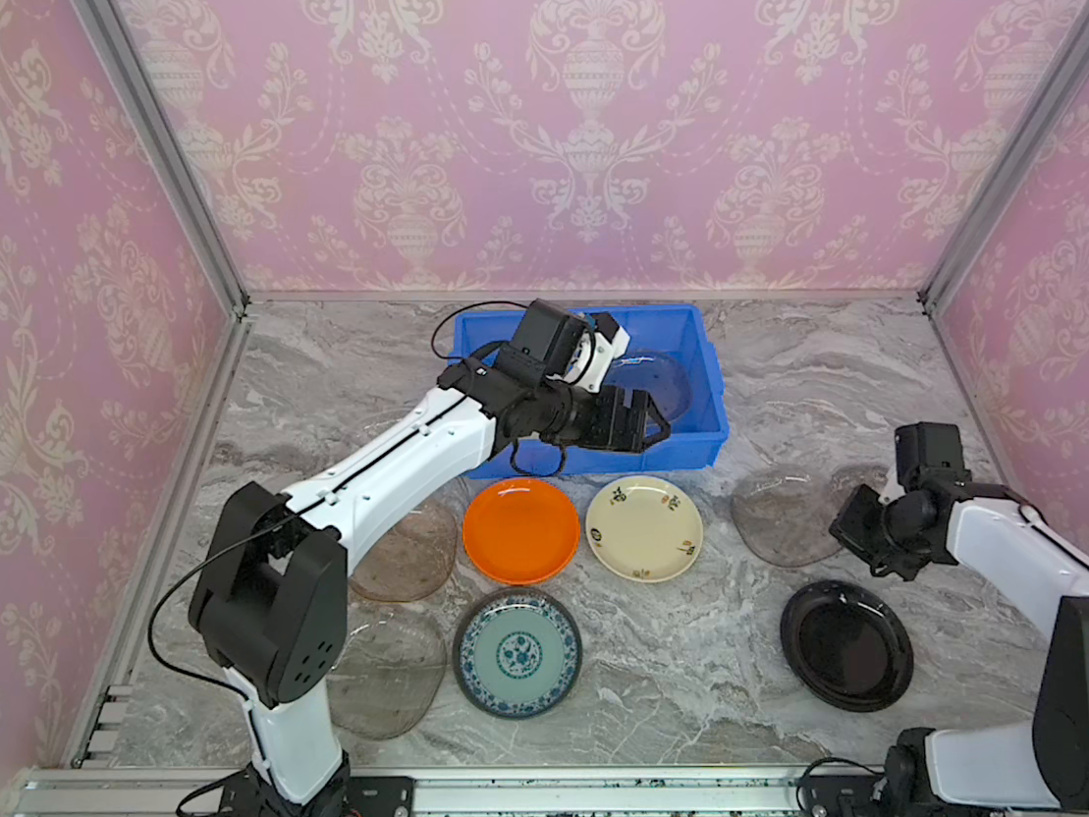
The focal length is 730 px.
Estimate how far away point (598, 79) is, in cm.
97.3
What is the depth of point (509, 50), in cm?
94.5
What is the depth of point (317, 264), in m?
1.23
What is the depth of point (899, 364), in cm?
114.5
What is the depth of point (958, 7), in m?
0.89
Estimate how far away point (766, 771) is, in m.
0.79
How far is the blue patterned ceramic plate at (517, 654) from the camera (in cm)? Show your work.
Edge pixels: (517, 588), (517, 720)
True size ~ 14.7 cm
Size in pixels = 720 - 588 = 132 px
Depth = focal length * true size / size in pixels = 730 * 14.7 / 132 = 81.3 cm
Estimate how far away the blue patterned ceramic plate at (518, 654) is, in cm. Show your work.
Edge pixels: (453, 654), (582, 654)
True size ~ 15.2 cm
Size in pixels = 582 - 453 = 129 px
Depth = focal length * true size / size in pixels = 730 * 15.2 / 129 = 86.0 cm
